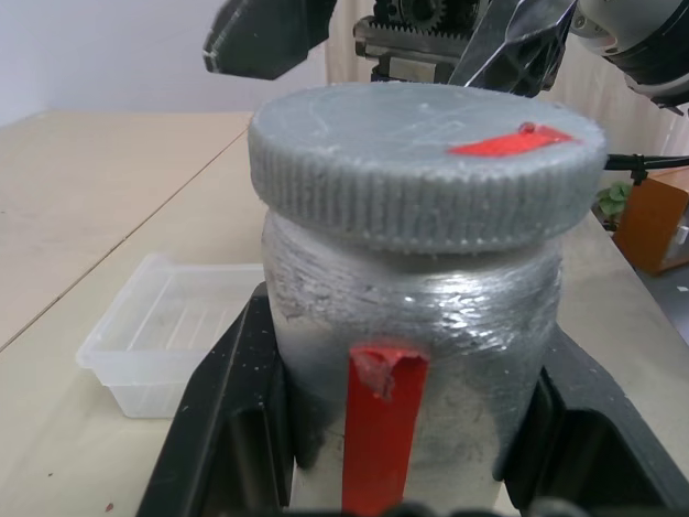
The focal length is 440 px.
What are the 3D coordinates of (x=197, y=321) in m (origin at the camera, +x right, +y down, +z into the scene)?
(-0.088, 0.038, 0.261)

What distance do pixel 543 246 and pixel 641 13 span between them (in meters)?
0.23

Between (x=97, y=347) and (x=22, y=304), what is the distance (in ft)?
0.48

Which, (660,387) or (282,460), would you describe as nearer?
(282,460)

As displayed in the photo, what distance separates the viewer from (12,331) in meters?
0.27

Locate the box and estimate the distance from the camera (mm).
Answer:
[172,336], 249 mm

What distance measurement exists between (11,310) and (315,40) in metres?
0.29

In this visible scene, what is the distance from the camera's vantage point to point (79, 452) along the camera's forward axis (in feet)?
0.65

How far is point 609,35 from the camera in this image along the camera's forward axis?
0.23m

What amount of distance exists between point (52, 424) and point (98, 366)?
0.195 ft

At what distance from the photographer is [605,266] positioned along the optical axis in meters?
0.31

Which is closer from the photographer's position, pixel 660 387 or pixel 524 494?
pixel 524 494

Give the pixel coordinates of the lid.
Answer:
[425, 159]

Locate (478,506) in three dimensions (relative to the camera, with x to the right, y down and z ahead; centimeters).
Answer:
(2.2, 4.1, 7.2)

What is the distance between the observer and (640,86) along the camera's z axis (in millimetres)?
253

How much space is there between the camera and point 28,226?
1.296 ft

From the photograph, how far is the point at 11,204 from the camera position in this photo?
1.438 ft

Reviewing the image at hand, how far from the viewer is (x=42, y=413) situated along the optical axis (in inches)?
8.57

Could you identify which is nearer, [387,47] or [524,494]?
[524,494]
